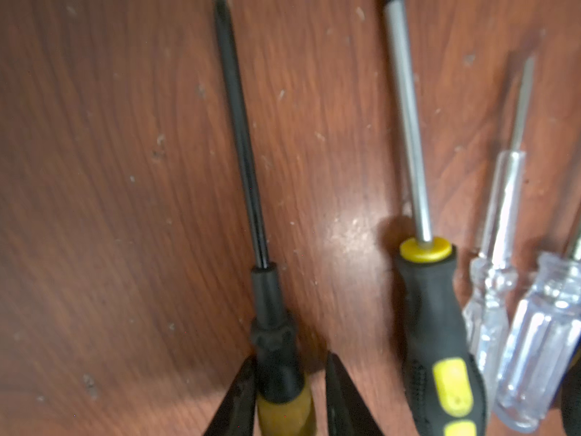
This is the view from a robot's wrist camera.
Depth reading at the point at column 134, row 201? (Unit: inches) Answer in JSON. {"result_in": 3}
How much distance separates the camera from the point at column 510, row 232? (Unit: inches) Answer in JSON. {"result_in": 3}
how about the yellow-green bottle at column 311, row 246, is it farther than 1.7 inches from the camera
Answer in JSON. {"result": null}
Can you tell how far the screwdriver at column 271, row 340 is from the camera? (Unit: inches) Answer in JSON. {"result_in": 3}
